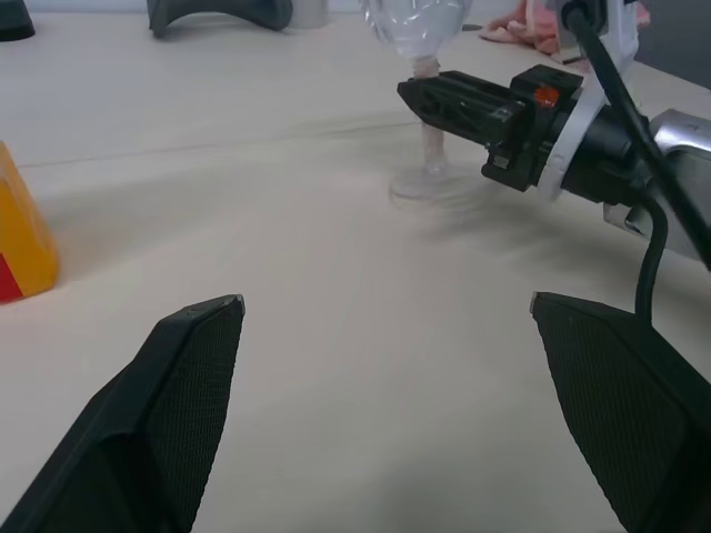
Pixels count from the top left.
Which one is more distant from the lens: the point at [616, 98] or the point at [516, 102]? The point at [516, 102].
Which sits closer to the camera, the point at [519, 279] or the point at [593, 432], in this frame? The point at [593, 432].
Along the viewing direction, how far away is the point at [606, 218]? ~23.8 cm.
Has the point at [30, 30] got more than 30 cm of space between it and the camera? Yes.
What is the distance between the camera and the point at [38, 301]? ~20.8 cm.
